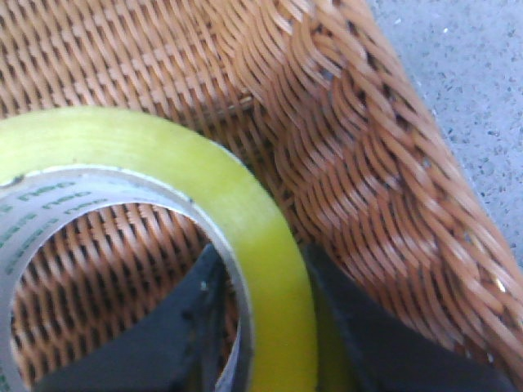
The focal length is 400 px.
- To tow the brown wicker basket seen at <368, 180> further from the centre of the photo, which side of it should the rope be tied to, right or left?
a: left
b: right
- b
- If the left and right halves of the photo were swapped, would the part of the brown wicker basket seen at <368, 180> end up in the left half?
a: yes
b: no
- a
